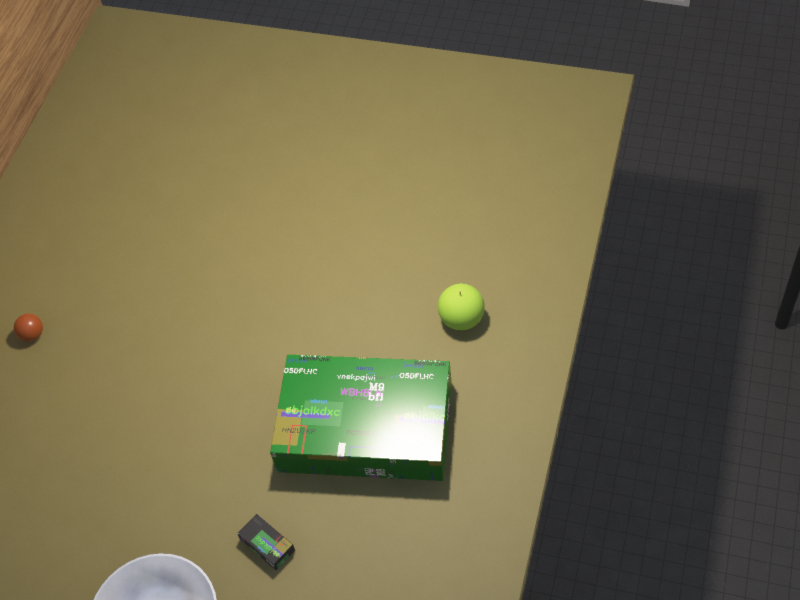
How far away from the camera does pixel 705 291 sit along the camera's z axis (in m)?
2.713

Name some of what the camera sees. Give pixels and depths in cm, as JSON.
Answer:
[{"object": "box", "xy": [363, 417], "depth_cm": 166.8}]

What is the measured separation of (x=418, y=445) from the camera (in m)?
1.637

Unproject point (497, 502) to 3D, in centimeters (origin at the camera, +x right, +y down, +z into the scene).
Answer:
(13.2, 27.4, 164.8)

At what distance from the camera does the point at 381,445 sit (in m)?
1.642

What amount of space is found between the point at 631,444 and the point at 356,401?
3.305ft

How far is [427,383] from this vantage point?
1690 millimetres

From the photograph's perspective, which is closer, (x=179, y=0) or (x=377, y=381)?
(x=377, y=381)

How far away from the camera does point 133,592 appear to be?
5.255ft

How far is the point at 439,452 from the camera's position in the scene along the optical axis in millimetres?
1629

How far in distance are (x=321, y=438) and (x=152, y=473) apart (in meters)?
0.255

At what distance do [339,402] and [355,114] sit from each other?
59.4 cm

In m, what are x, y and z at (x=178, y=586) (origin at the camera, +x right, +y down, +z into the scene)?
(-0.292, 0.377, 1.605)

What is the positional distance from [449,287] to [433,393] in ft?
0.601

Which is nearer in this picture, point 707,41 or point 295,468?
point 295,468

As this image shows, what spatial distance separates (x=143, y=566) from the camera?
1599 millimetres

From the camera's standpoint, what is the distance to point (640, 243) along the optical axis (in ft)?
9.188

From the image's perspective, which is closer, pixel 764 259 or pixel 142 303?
pixel 142 303
